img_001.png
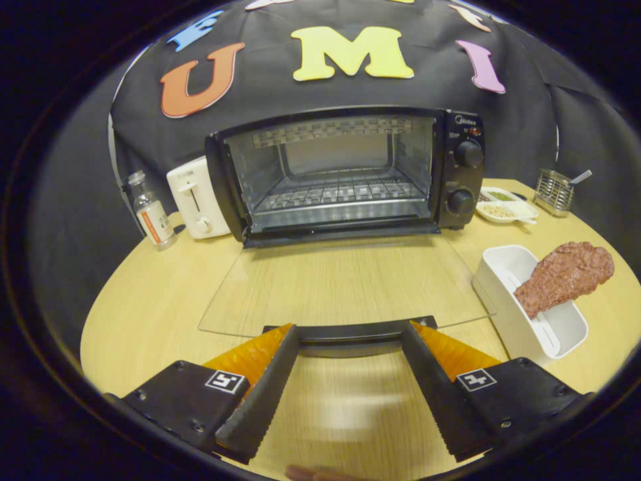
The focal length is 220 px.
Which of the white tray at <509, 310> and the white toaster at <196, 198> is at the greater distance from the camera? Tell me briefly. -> The white toaster, it's more distant.
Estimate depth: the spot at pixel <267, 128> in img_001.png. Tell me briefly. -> About 0.210m from the camera.
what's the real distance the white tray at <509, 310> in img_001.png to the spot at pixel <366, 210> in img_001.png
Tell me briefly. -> Just about 0.236m.
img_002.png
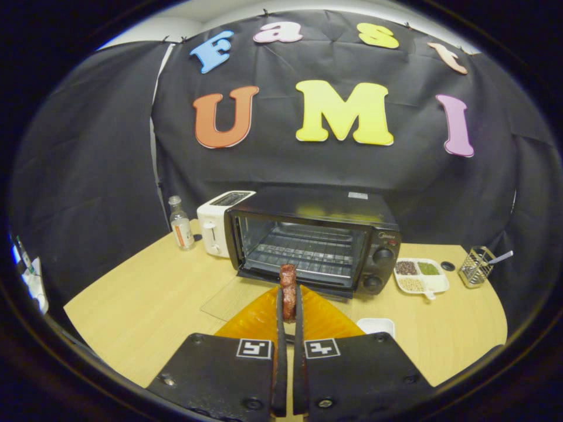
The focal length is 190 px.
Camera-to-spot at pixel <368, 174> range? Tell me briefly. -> That's 0.601m.
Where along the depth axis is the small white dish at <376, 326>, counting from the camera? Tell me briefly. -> 0.229m from the camera.
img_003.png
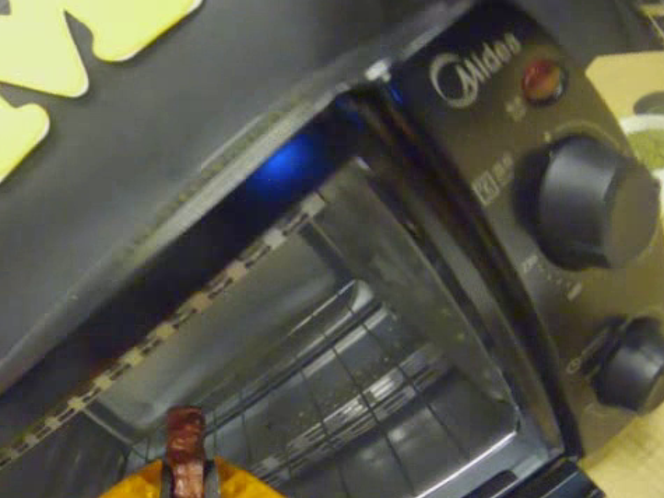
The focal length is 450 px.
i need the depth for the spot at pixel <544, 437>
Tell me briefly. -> Around 0.150m.
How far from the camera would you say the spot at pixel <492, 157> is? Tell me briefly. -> The camera is 0.094m from the spot at pixel <492, 157>.
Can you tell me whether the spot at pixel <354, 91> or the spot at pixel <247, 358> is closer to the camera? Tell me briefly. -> Should be the spot at pixel <354, 91>.
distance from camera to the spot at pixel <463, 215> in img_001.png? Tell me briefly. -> 0.238m, roughly.
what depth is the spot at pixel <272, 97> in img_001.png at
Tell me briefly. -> I'd estimate 0.460m.
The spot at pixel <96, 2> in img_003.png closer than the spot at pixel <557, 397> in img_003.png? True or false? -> false
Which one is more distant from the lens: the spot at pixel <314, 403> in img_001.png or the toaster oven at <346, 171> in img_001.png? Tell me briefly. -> The toaster oven at <346, 171> in img_001.png is more distant.
